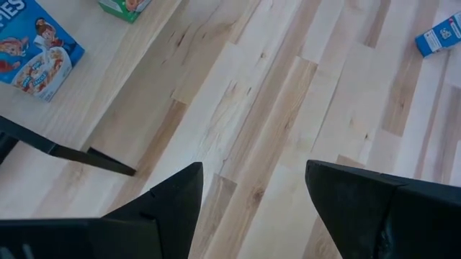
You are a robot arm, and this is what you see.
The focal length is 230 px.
Query: Looking at this frame, how far are the fingertips from the blue box @ (x=40, y=51)? Answer in inches. Reply in plain English.
Result: I'd put it at 9 in.
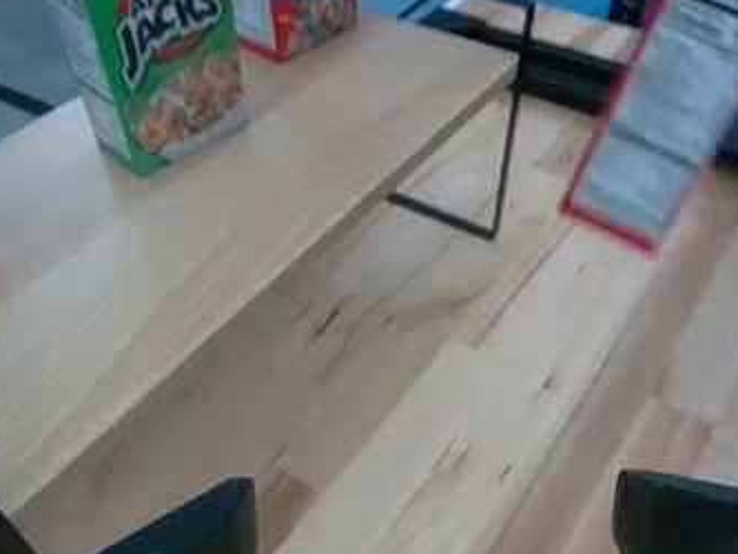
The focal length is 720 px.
Query: Looking at this frame, how far are the fingertips from the red cereal box @ (x=295, y=12)? Answer in inches. Reply in plain English.
Result: I'd put it at 16 in.
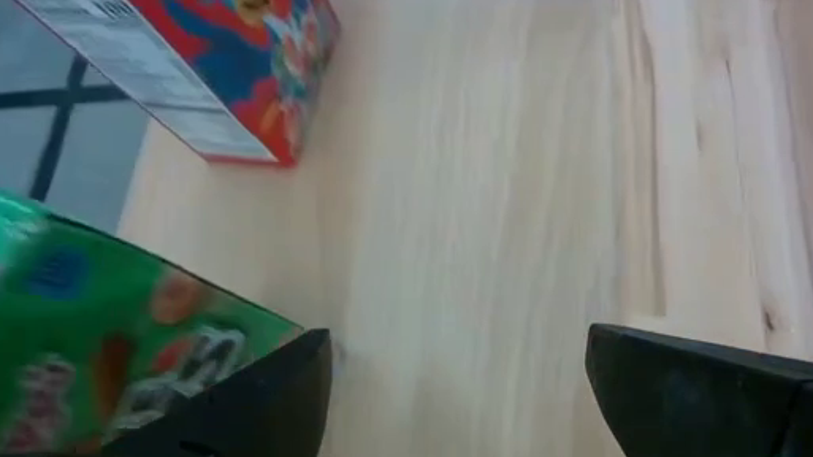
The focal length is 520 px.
Query: Looking at this frame, how far are the fingertips from the green cereal box @ (x=65, y=337)? Answer in inches. Reply in plain English.
Result: I'd put it at 3 in.
